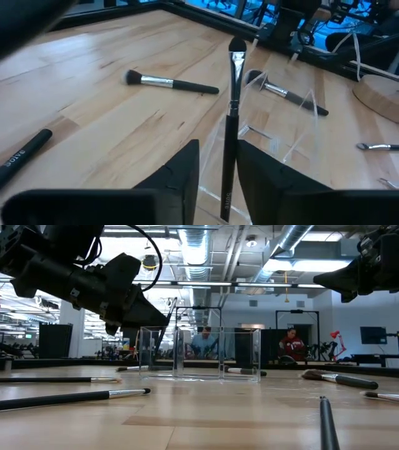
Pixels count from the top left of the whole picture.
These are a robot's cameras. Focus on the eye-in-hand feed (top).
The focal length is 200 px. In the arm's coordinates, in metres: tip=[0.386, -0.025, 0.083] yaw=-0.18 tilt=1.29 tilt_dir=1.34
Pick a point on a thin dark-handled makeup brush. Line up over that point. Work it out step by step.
Thin dark-handled makeup brush: at (230, 119)
Going straight down, the gripper lands at: (219, 149)
Gap right in the image ≈ 0.001 m
Gap up in the image ≈ 0.002 m
Image right, in the arm's axes = (cos(yaw), sin(yaw)) = (cos(-0.18), sin(-0.18)) = (0.984, -0.179)
Image up, in the arm's axes = (-sin(yaw), cos(yaw)) = (0.179, 0.984)
Move = gap right × image right + gap up × image up = 0.001 × (0.984, -0.179) + 0.002 × (0.179, 0.984) = (0.001, 0.002) m
Goal = tip + move = (0.386, -0.025) + (0.001, 0.002) = (0.387, -0.023) m
Length of the move = √(0.001² + 0.002²) = 0.002 m
Lined up before moving (within 0.02 m)? 0.002 < 0.02, so yes
